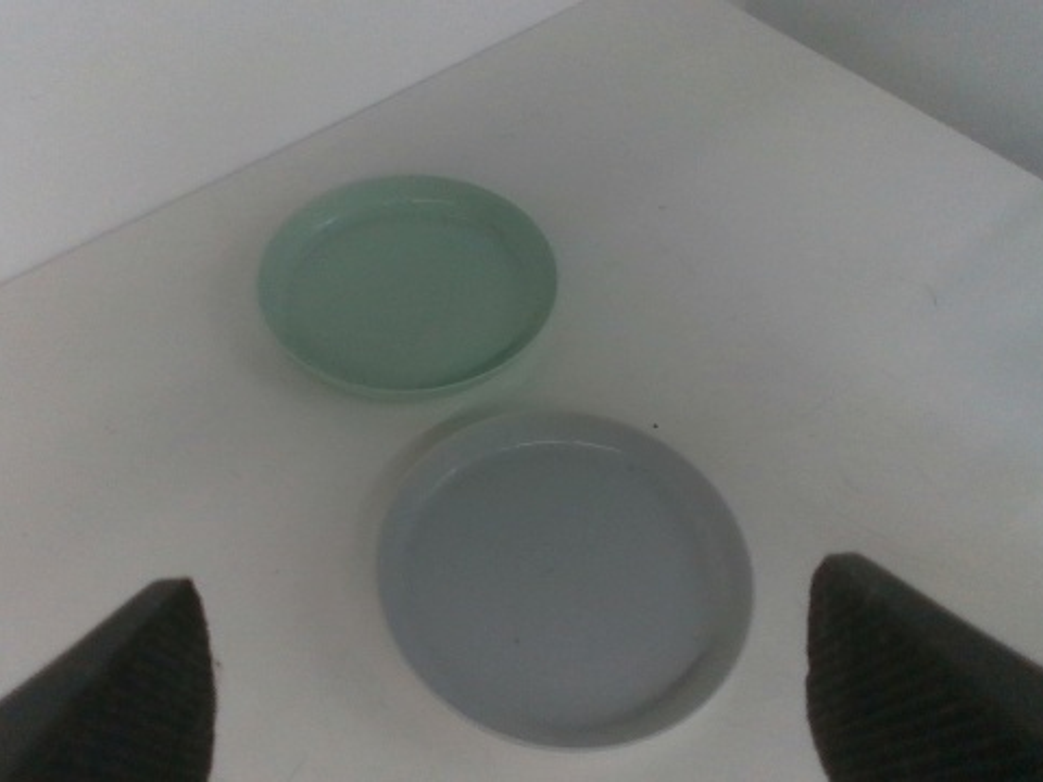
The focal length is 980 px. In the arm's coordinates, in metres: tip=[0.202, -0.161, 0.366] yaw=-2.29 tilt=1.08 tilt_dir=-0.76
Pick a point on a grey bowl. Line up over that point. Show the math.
Grey bowl: pixel (563, 570)
Going straight down, the gripper lands: below the picture
Error right in the picture: about 0.057 m
Error up in the picture: about 0.216 m
Picture right, in the arm's axes = (cos(yaw), sin(yaw)) = (cos(-2.29), sin(-2.29)) = (-0.659, -0.752)
Picture up, in the arm's axes = (-sin(yaw), cos(yaw)) = (0.752, -0.659)
Move = error right * picture right + error up * picture up = 0.057 * (-0.659, -0.752) + 0.216 * (0.752, -0.659) = (0.125, -0.185) m
Goal = tip + move = (0.202, -0.161) + (0.125, -0.185) = (0.327, -0.346) m
Length of the move = sqrt(0.125^2 + (-0.185)^2) = 0.223 m
Lined up before the move (within 0.02 m)? 0.223 >= 0.02, so no
